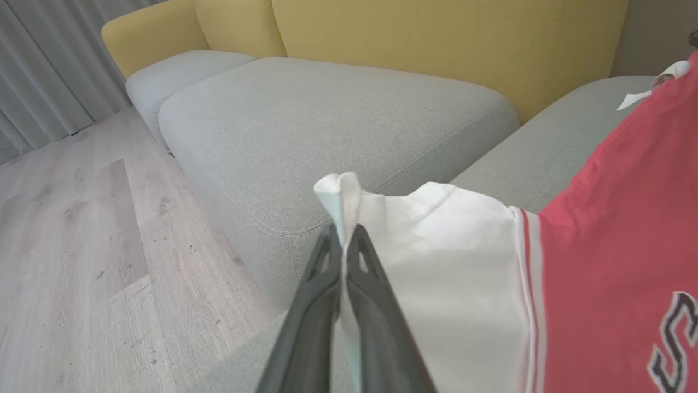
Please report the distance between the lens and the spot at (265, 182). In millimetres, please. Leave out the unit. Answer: 495
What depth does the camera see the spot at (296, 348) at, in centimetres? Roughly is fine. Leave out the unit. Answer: 6
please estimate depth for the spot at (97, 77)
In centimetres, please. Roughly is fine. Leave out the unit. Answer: 260
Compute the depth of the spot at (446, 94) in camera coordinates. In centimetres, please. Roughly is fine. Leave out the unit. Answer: 60
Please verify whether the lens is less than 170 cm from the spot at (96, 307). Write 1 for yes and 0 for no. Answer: 1
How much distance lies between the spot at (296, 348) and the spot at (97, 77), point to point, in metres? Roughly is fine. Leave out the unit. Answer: 3.53
